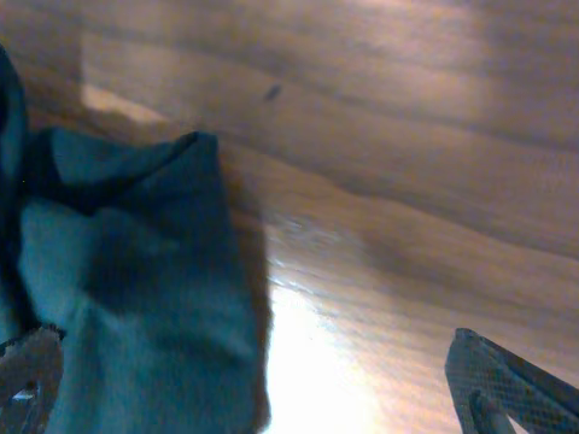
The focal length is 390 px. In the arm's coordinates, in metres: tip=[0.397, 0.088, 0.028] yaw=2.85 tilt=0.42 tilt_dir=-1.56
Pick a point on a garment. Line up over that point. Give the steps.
Garment: pixel (54, 227)
Going straight down, the gripper lands at: (269, 313)
Error right in the image ~ -0.073 m
Error up in the image ~ 0.029 m
Image right, in the arm's axes = (cos(yaw), sin(yaw)) = (cos(2.85), sin(2.85)) = (-0.958, 0.287)
Image up, in the arm's axes = (-sin(yaw), cos(yaw)) = (-0.287, -0.958)
Move = error right * image right + error up * image up = -0.073 * (-0.958, 0.287) + 0.029 * (-0.287, -0.958) = (0.062, -0.049) m
New position = tip + move = (0.397, 0.088) + (0.062, -0.049) = (0.459, 0.039) m
Distance to move = sqrt(0.062**2 + (-0.049)**2) = 0.079 m
Lined up before the move (within 0.02 m)? 0.079 >= 0.02, so no
